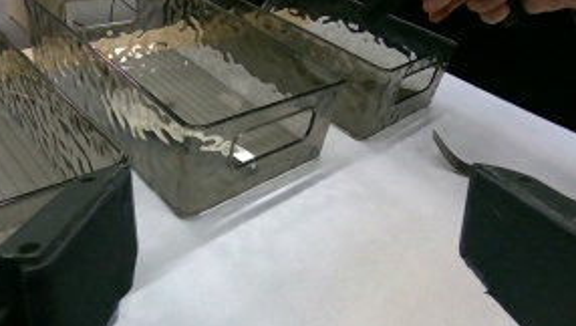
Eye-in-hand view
How far does the spot at (341, 45) lie from the point of view of this shot? Answer in mm. Number only. 581
Is the spot at (220, 280) less than 600 mm out from the lens? yes
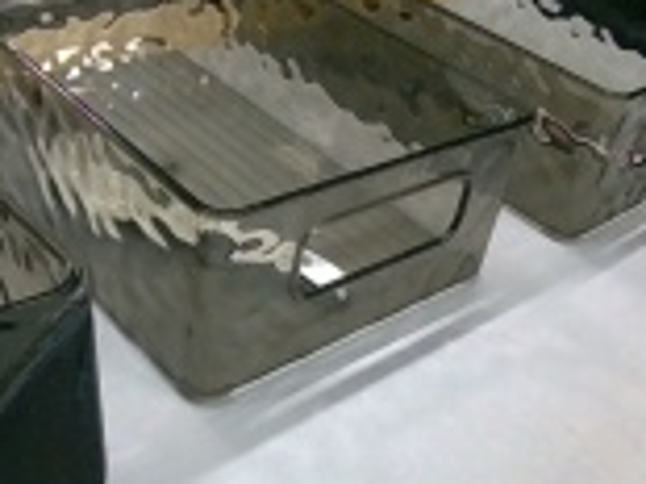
How far does the spot at (343, 406) lie from the point of view of this shot? Answer in mm. Number only. 311
Is the spot at (147, 14) less than 820 mm out from the lens? yes
